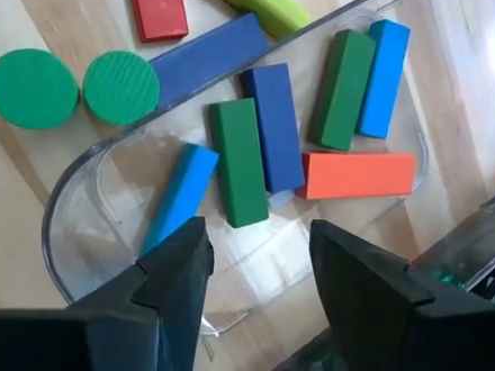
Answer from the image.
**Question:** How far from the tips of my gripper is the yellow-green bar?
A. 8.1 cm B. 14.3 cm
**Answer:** B

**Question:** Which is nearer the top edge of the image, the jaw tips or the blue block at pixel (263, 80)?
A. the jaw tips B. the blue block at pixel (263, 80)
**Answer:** B

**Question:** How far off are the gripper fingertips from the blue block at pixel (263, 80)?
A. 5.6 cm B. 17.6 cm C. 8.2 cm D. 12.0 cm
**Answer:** D

